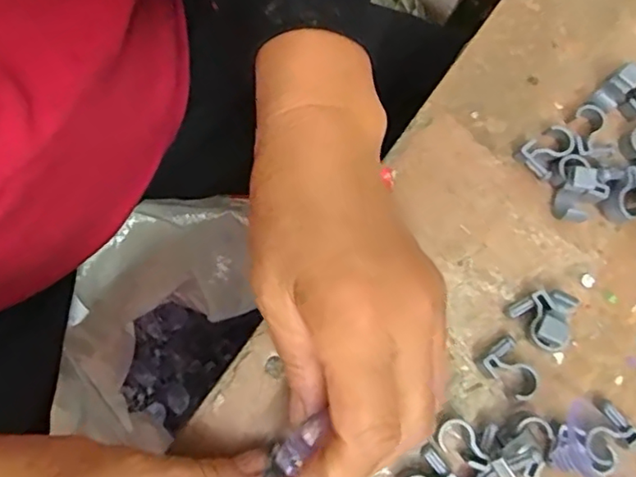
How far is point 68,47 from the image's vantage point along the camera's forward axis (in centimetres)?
25.5

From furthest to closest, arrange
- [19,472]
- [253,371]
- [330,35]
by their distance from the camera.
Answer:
[253,371]
[330,35]
[19,472]

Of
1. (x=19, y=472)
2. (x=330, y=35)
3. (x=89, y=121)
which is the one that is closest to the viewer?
(x=19, y=472)

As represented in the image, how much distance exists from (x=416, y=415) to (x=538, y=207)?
0.435 feet

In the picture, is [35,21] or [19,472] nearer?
[19,472]

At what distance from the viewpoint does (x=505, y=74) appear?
0.290 m

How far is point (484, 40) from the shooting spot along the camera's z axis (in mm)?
289

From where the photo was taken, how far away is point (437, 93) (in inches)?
11.15

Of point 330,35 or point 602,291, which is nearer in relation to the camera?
point 330,35

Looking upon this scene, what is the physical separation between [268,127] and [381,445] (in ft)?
0.386

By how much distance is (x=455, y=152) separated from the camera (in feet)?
0.920

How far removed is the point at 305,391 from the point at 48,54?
0.605ft

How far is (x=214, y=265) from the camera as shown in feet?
1.662

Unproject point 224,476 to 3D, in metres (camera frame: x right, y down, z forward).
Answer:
(-0.036, 0.090, 0.227)

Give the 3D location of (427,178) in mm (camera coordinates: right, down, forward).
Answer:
(52, -29, 278)

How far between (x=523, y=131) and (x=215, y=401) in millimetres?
192

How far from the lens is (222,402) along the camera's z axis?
253 mm

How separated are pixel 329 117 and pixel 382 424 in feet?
0.360

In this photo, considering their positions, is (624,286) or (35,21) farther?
(624,286)

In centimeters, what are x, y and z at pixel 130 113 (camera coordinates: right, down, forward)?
(-10.3, -6.9, 30.8)

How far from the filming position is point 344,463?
0.192m

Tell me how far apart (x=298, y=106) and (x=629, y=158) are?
0.171m

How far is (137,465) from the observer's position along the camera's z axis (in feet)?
0.689
